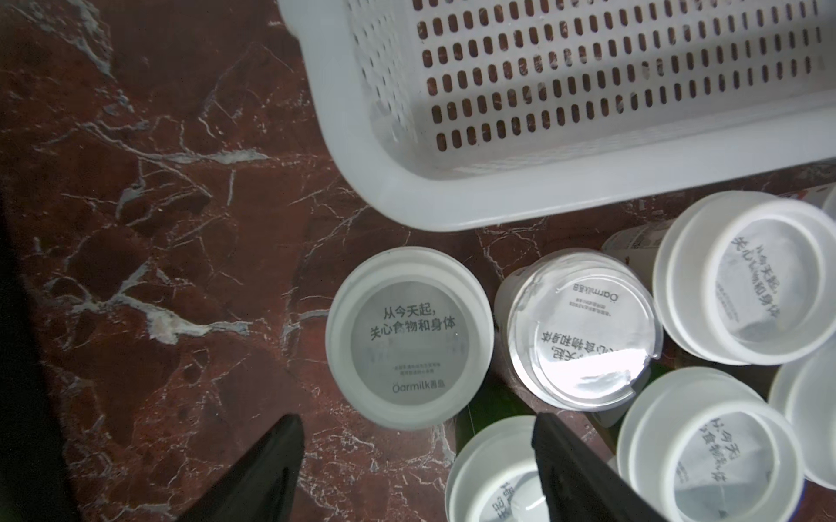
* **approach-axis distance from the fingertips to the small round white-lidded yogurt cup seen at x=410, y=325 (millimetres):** 40
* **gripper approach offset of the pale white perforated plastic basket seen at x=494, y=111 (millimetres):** 139
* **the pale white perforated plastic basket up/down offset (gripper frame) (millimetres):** up: 83
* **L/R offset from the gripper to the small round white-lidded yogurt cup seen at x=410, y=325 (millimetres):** left: 3
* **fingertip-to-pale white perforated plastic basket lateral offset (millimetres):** right: 48
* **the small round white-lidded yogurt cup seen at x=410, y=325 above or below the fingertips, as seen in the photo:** above
